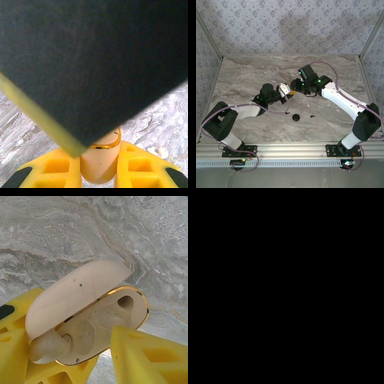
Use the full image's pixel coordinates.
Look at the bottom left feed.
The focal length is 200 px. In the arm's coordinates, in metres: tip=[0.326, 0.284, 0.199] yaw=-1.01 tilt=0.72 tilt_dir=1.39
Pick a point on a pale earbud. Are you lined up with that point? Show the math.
Pale earbud: pixel (49, 348)
Going straight down, the gripper lands at: (69, 337)
Gap right in the picture ~ -0.005 m
Gap up in the picture ~ -0.003 m
Picture right, in the arm's axes = (cos(yaw), sin(yaw)) = (cos(-1.01), sin(-1.01)) = (0.532, -0.847)
Picture up, in the arm's axes = (-sin(yaw), cos(yaw)) = (0.847, 0.532)
Move = gap right * picture right + gap up * picture up = -0.005 * (0.532, -0.847) + (-0.003) * (0.847, 0.532) = (-0.005, 0.003) m
Target = tip + move = (0.326, 0.284) + (-0.005, 0.003) = (0.321, 0.287) m
Length of the move = sqrt((-0.005)**2 + 0.003**2) = 0.006 m
Lined up (within 0.02 m)? 0.006 < 0.02, so yes
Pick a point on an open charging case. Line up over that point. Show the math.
Open charging case: pixel (108, 314)
Going straight down, the gripper lands at: (69, 337)
Gap right in the picture ~ 0.013 m
Gap up in the picture ~ 0.009 m
Picture right, in the arm's axes = (cos(yaw), sin(yaw)) = (cos(-1.01), sin(-1.01)) = (0.532, -0.847)
Picture up, in the arm's axes = (-sin(yaw), cos(yaw)) = (0.847, 0.532)
Move = gap right * picture right + gap up * picture up = 0.013 * (0.532, -0.847) + 0.009 * (0.847, 0.532) = (0.015, -0.006) m
Target = tip + move = (0.326, 0.284) + (0.015, -0.006) = (0.341, 0.278) m
Length of the move = sqrt(0.015**2 + (-0.006)**2) = 0.016 m
Lined up before moving (within 0.02 m)? 0.016 < 0.02, so yes
